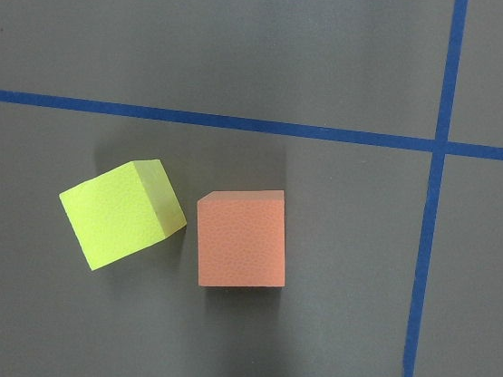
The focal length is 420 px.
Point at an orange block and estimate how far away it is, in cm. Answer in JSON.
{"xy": [242, 233], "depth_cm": 28.9}
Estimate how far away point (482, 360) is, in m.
0.34
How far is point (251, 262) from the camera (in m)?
0.29
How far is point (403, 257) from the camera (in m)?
0.34
